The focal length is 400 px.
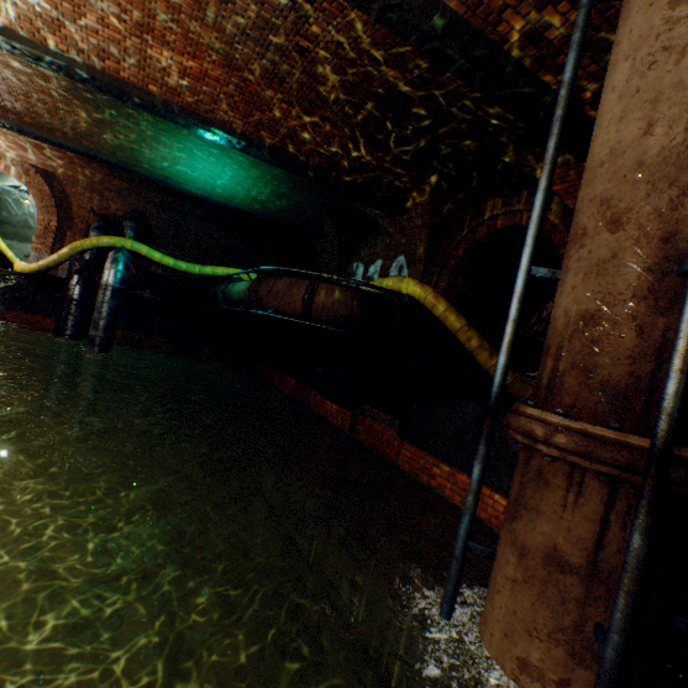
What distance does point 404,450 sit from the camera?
6890 millimetres

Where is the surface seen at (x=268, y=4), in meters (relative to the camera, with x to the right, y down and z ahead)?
(-0.98, -4.35, 4.97)

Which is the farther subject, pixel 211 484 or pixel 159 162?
pixel 211 484

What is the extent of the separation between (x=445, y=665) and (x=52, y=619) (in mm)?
6785

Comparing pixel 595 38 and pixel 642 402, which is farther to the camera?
pixel 595 38

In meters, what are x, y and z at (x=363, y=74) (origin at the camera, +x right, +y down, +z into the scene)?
(0.29, -4.10, 5.99)

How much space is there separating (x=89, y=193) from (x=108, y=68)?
1012 centimetres

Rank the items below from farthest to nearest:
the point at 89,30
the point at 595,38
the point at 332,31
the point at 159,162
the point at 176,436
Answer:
the point at 176,436, the point at 159,162, the point at 89,30, the point at 332,31, the point at 595,38

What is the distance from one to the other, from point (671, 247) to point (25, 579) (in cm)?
1089

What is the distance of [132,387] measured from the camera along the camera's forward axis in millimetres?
14498

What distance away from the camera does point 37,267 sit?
12940mm

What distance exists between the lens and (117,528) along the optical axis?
10170 mm

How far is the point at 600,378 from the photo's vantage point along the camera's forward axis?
8.24 feet

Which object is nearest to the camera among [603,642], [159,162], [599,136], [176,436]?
[603,642]

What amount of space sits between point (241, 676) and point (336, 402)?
508 cm

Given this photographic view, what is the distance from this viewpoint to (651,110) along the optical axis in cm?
255

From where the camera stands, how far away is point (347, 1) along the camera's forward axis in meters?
4.24

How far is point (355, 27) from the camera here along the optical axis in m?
4.92

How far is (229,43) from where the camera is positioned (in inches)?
235

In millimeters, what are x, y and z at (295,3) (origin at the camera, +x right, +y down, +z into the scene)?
(-603, -4186, 4785)

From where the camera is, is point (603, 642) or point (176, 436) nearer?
point (603, 642)

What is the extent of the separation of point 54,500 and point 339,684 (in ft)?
29.8

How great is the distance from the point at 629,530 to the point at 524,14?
497 centimetres
